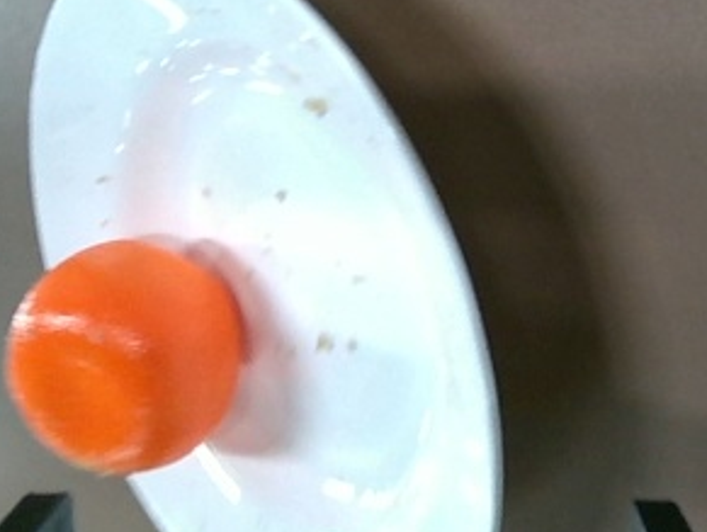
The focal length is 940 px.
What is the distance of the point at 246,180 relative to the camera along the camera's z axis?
302 mm

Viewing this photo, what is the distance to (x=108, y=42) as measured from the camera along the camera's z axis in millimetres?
299

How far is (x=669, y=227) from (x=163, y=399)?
170 mm

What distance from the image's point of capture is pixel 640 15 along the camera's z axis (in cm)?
18.2

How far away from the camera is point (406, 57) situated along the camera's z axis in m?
0.236

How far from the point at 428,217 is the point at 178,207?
0.153 meters

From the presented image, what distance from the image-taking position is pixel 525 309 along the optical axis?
23.3cm

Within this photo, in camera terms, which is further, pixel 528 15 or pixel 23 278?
pixel 23 278

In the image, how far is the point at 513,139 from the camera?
0.715 feet

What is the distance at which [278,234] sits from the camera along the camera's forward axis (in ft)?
0.982

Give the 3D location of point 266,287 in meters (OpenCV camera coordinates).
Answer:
(-0.028, 0.007, 0.315)

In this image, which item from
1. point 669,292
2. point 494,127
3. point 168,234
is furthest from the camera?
point 168,234

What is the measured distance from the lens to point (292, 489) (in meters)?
0.329

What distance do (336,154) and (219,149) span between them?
6.2 cm

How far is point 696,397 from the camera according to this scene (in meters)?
0.202

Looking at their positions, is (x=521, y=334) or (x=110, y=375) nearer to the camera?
(x=521, y=334)

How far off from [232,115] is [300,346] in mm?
77

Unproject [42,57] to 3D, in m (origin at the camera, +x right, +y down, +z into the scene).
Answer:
(-0.105, -0.071, 0.321)

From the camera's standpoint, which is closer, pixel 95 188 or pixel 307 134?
pixel 307 134

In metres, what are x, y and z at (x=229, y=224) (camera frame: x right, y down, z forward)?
(-0.041, -0.014, 0.319)

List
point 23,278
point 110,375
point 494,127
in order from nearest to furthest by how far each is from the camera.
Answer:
point 494,127
point 110,375
point 23,278

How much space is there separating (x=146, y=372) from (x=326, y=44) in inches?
5.05

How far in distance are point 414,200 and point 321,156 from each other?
0.068 metres
